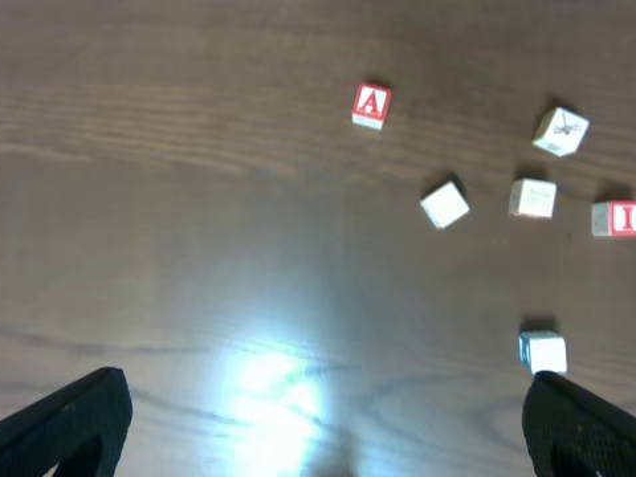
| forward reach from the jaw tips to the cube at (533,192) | 11 in |
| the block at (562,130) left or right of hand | right |
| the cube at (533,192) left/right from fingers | right by 7 in |
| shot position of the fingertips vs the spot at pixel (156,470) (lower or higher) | higher |
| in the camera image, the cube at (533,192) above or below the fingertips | above |
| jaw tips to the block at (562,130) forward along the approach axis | 12 in |
